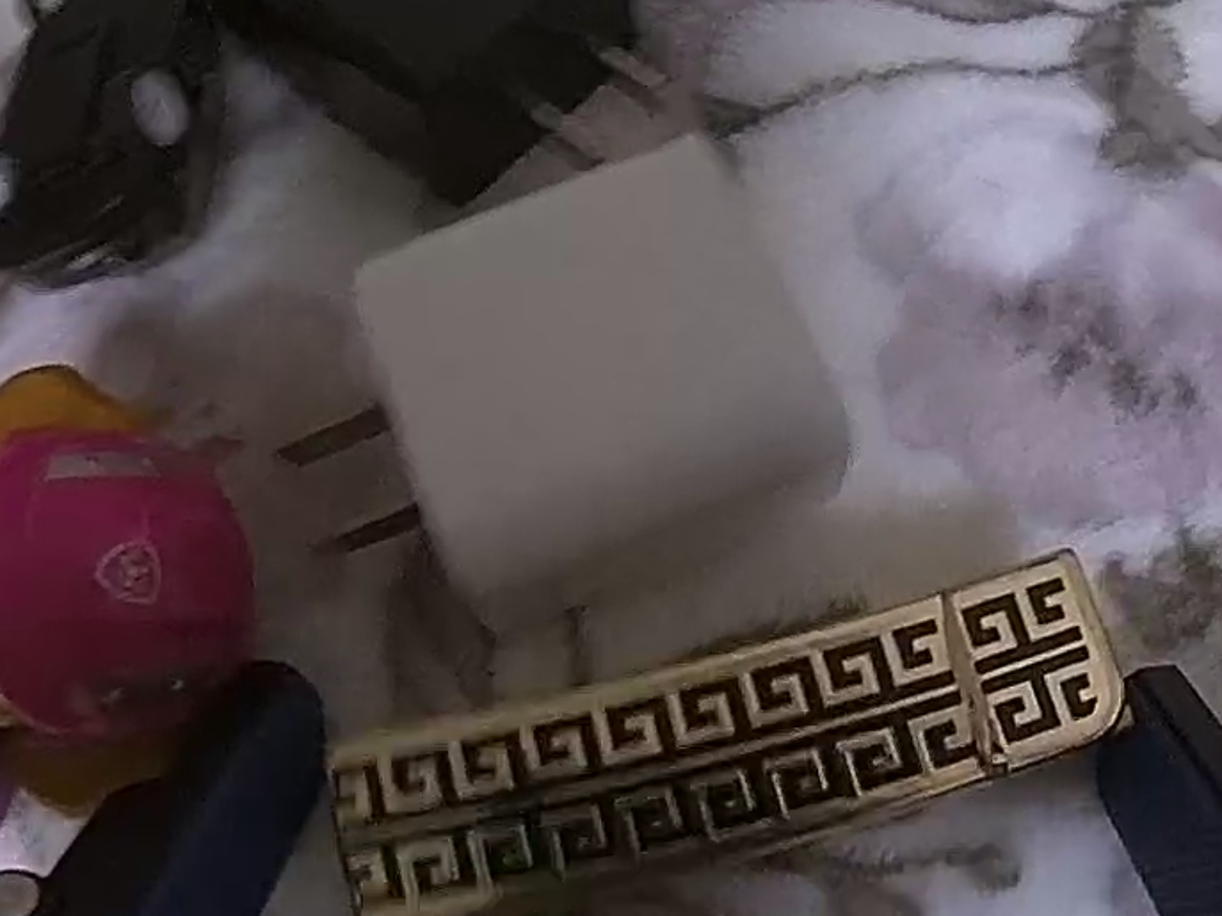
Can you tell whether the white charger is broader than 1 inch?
Yes.
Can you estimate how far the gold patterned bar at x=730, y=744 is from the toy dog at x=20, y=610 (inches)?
2.7 inches.
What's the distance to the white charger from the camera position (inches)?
4.2 inches.
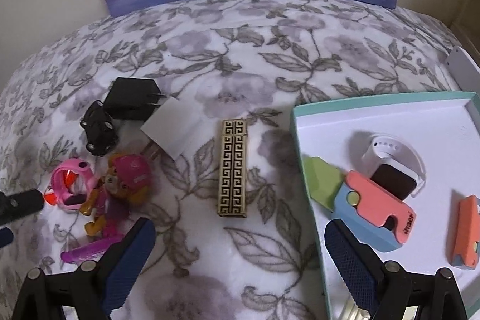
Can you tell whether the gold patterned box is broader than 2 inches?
No.
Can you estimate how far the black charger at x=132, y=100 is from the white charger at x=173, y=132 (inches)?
2.6 inches.
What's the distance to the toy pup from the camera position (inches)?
6.3 inches.
